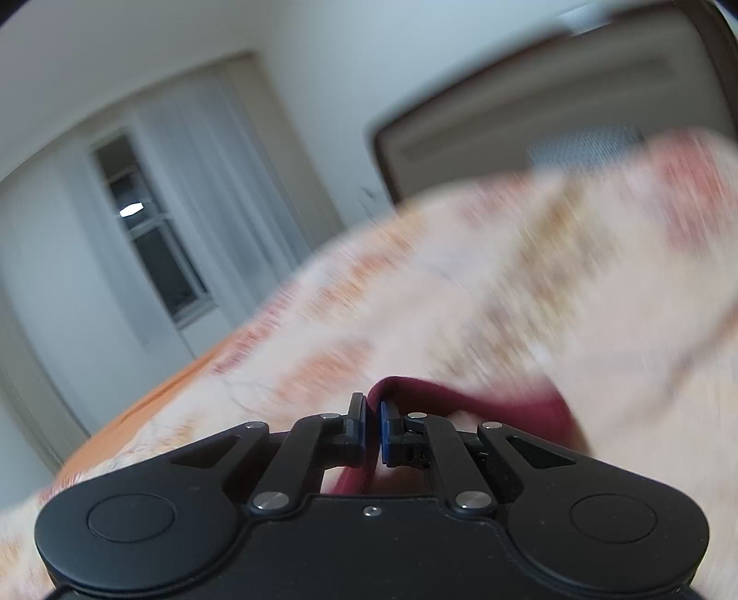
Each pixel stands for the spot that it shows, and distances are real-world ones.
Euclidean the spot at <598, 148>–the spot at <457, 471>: 109.1cm
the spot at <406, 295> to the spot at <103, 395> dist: 259.4cm
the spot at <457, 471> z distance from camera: 6.7cm
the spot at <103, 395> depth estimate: 195.0cm
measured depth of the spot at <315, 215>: 268.1cm
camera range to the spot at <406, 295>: 50.8cm
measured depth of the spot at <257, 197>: 245.9cm
